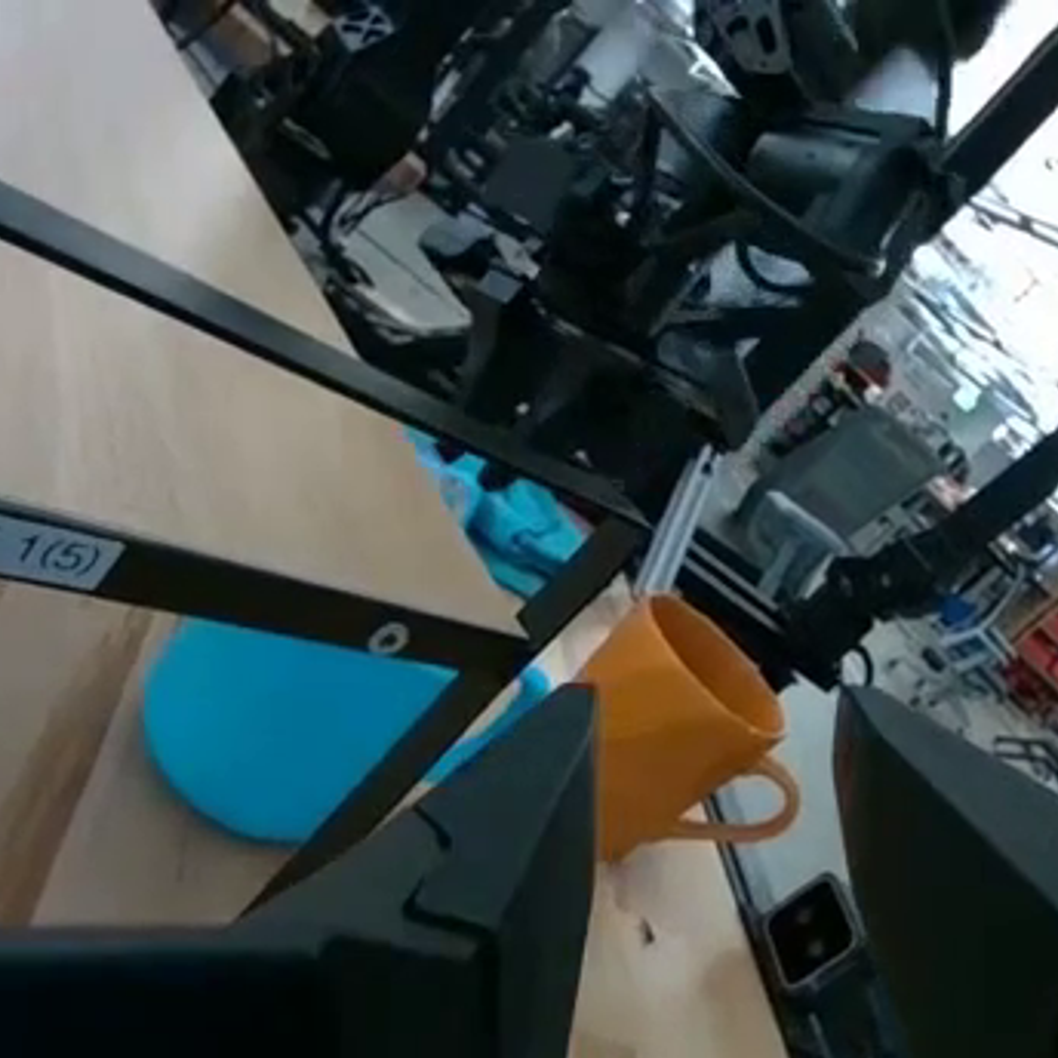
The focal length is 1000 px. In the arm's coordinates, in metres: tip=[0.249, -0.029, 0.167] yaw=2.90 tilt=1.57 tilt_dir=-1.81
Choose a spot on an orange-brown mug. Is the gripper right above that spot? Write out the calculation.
Orange-brown mug: pixel (687, 705)
Spot straight below the gripper: (493, 965)
Offset right in the image ≈ 0.101 m
Offset up in the image ≈ 0.279 m
Image right, in the arm's axes = (cos(yaw), sin(yaw)) = (cos(2.90), sin(2.90)) = (-0.971, 0.239)
Image up, in the arm's axes = (-sin(yaw), cos(yaw)) = (-0.239, -0.971)
Move = offset right × image right + offset up × image up = 0.101 × (-0.971, 0.239) + 0.279 × (-0.239, -0.971) = (-0.165, -0.247) m
Target = tip + move = (0.249, -0.029) + (-0.165, -0.247) = (0.084, -0.276) m
Length of the move = √((-0.165)² + (-0.247)²) = 0.297 m
Lined up (within 0.02 m)? 0.297 ≥ 0.02, so no
